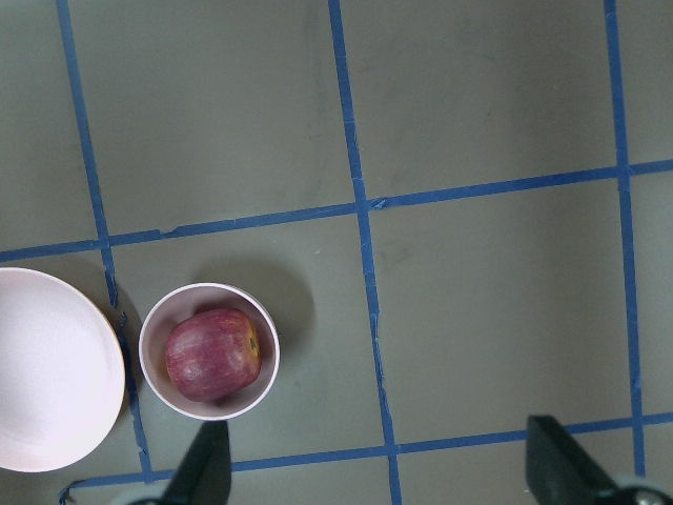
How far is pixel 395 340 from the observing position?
455mm

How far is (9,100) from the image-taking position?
44.0cm

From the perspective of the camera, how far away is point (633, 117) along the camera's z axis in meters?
0.42

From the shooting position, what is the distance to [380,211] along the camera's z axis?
440 millimetres

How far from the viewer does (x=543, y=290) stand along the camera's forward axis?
44.4 centimetres

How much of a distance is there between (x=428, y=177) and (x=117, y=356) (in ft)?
1.07

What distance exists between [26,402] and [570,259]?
0.53 metres

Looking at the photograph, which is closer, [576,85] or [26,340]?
[576,85]

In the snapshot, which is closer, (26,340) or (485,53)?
(485,53)

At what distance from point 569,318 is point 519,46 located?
245mm

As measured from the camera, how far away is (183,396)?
423mm

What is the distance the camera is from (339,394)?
1.524ft

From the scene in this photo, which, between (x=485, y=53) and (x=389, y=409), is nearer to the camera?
(x=485, y=53)

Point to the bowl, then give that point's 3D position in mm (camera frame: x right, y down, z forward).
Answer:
(157, 322), at (-155, 58, 418)

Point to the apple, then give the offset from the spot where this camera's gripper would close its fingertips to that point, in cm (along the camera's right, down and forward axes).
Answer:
(212, 356), offset (-11.3, 2.4, 23.2)

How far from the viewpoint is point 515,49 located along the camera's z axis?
16.52 inches

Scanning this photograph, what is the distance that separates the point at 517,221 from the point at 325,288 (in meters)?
0.18

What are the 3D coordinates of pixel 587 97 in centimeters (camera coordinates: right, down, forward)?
(21.6, -13.6, 42.2)

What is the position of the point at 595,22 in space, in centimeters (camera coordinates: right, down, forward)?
(22.0, -19.8, 41.5)
